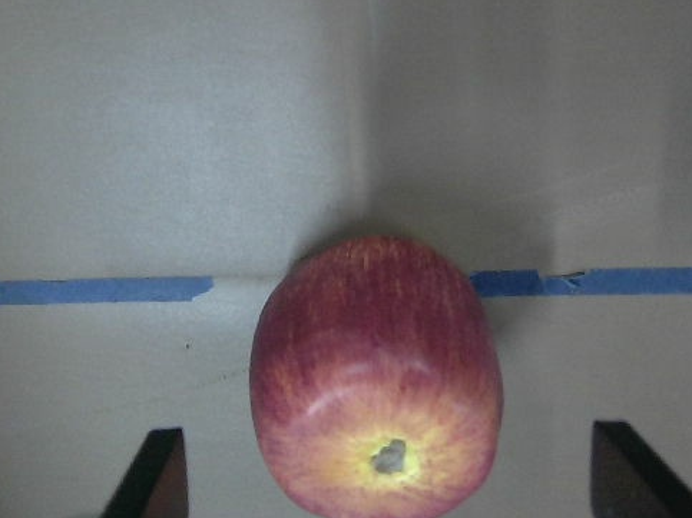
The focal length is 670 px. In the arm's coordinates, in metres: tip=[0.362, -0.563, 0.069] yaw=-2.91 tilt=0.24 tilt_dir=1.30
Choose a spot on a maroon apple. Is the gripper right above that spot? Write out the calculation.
Maroon apple: at (376, 375)
Where the gripper would land: (386, 415)
Gap right in the image ≈ -0.003 m
Gap up in the image ≈ 0.009 m
Image right, in the arm's axes = (cos(yaw), sin(yaw)) = (cos(-2.91), sin(-2.91)) = (-0.973, -0.230)
Image up, in the arm's axes = (-sin(yaw), cos(yaw)) = (0.230, -0.973)
Move = gap right × image right + gap up × image up = -0.003 × (-0.973, -0.230) + 0.009 × (0.230, -0.973) = (0.005, -0.008) m
Goal = tip + move = (0.362, -0.563) + (0.005, -0.008) = (0.367, -0.571) m
Distance to move = √(0.005² + (-0.008)²) = 0.009 m
Lined up (within 0.02 m)? 0.009 < 0.02, so yes
